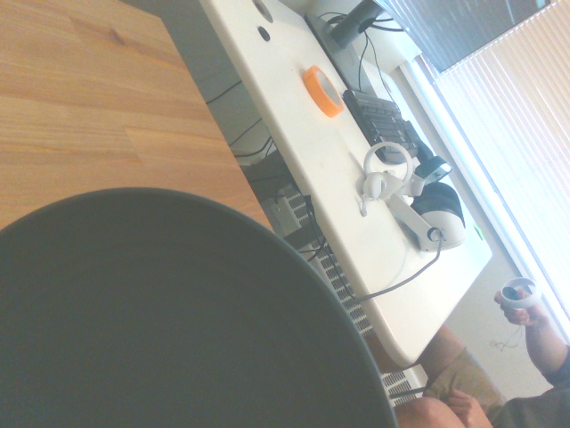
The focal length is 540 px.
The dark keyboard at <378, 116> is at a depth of 136.9 centimetres.
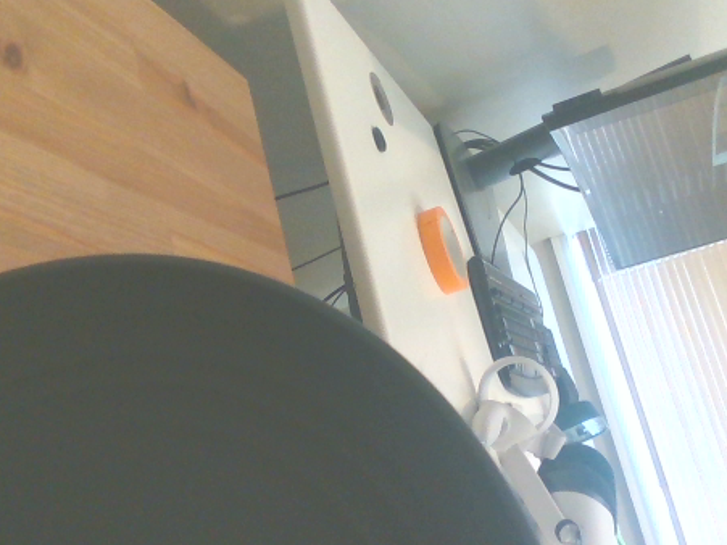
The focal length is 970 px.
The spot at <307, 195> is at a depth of 186.5 centimetres.
